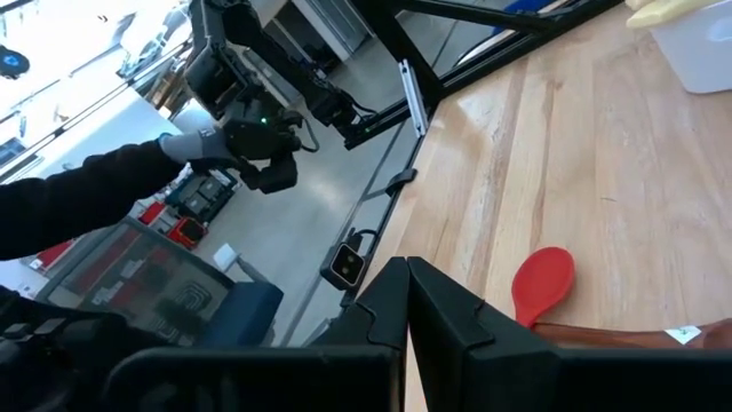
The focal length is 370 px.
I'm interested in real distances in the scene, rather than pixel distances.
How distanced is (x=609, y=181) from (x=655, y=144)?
1.89 inches

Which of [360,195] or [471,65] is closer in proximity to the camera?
[471,65]

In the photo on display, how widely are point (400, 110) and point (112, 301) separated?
4.757 feet

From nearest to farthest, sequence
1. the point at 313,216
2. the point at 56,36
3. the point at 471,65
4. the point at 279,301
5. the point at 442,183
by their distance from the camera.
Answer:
the point at 442,183
the point at 471,65
the point at 279,301
the point at 313,216
the point at 56,36

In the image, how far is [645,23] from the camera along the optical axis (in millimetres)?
286

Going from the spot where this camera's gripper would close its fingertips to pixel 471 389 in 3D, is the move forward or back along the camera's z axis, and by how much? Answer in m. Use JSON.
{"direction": "back", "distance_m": 0.052}

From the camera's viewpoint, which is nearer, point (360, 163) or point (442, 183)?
point (442, 183)

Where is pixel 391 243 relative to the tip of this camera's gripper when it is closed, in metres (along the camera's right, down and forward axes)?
(0.022, 0.028, 0.389)

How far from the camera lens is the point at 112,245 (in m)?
1.518

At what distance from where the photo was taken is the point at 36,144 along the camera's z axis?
13.454 feet

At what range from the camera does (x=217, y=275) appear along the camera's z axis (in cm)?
172.3

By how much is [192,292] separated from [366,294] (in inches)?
71.14

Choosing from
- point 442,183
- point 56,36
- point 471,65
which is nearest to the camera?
point 442,183

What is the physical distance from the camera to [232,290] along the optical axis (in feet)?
5.757

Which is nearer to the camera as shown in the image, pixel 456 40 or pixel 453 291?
pixel 453 291

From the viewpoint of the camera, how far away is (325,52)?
5285mm

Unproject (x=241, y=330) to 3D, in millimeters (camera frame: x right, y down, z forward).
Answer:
(-481, 464, 1413)

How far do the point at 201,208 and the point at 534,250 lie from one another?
5478 mm

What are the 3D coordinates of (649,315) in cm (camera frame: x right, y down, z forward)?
(18.0, 6.8, 23.5)

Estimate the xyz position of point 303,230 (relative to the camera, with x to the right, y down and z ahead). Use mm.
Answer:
(-528, 182, 3067)

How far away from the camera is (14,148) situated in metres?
4.029

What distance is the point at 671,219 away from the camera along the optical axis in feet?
0.875

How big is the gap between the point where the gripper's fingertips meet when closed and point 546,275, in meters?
0.220

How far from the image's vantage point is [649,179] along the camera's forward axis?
0.985 feet

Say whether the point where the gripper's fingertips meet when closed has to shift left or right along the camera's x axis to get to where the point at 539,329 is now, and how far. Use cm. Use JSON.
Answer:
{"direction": "right", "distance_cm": 11.6}

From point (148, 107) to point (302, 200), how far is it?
273.0cm

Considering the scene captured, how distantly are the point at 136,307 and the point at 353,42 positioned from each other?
183.37 inches
